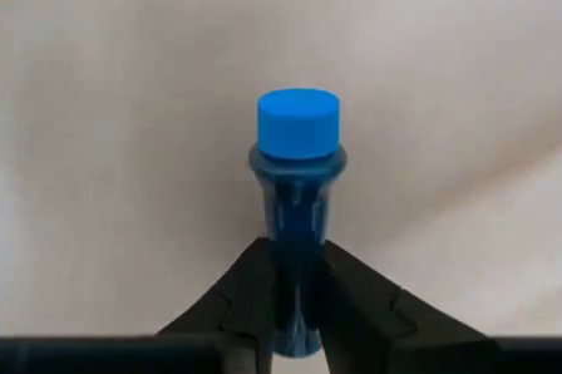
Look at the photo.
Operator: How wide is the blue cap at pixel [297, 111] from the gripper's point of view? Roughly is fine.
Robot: 15 millimeters.
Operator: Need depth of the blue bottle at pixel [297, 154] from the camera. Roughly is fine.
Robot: 79 millimeters.
